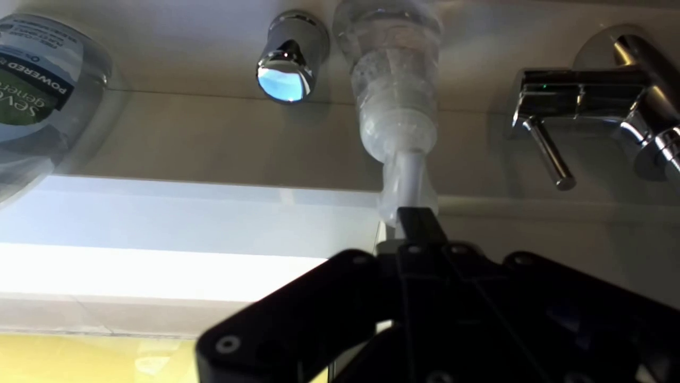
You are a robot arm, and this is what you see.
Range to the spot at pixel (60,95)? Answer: 26 centimetres
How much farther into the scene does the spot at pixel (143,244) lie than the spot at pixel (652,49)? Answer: 7 centimetres
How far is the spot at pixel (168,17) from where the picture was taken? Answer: 29 centimetres
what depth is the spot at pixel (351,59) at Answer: 27 centimetres
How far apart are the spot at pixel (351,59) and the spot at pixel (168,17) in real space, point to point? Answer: 14 centimetres
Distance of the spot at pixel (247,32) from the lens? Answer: 30 centimetres
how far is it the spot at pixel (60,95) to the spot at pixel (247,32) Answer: 13 centimetres
